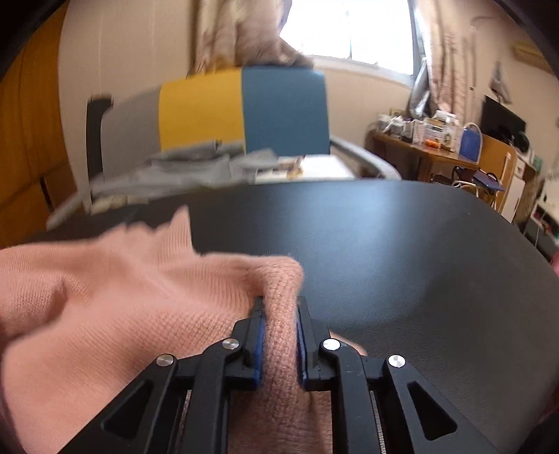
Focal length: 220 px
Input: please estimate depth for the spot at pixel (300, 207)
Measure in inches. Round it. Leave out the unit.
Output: 13
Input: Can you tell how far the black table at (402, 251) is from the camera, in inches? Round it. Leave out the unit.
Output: 10
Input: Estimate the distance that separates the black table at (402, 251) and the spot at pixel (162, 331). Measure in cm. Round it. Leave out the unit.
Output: 27
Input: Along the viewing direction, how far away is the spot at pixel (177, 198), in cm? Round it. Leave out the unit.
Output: 40
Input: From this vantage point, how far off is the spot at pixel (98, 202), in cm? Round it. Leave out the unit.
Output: 65
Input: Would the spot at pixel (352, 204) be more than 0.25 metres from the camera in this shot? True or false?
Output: true
